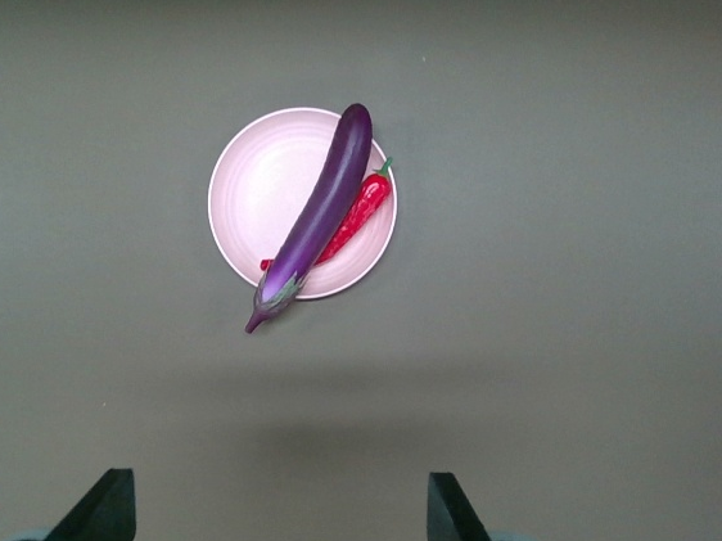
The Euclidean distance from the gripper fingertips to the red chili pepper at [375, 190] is 391 millimeters.
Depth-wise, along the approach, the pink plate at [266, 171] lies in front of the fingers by 382 millimeters.
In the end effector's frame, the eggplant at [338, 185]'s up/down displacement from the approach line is 138 millimeters up.
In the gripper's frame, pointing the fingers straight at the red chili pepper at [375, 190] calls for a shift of 72 millimeters right and 136 millimeters up.
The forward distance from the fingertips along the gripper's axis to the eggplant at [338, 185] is 330 millimeters.
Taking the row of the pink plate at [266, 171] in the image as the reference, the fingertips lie below it.
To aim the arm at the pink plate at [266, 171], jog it 42 millimeters left and 159 millimeters up.
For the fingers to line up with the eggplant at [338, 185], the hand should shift 32 millimeters right.
